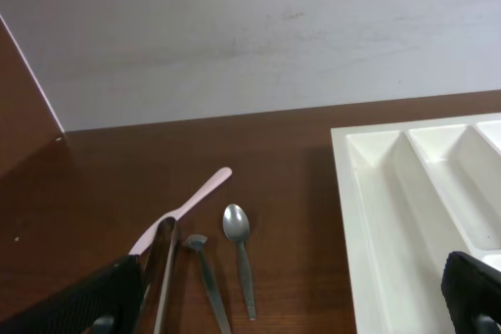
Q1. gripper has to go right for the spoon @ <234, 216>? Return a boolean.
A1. False

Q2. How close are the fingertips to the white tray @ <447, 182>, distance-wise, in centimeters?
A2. 33.8 centimeters

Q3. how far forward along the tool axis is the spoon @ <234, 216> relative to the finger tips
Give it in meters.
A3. 0.200 meters

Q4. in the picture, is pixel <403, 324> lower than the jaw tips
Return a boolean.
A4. True

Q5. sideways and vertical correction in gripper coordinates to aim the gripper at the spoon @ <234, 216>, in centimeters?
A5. Left: 6.4 centimeters and down: 12.8 centimeters

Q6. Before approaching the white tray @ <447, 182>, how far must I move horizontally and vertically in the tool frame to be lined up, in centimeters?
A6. Right: 18.2 centimeters and down: 12.1 centimeters

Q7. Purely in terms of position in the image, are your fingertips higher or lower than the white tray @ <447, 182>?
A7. Lower

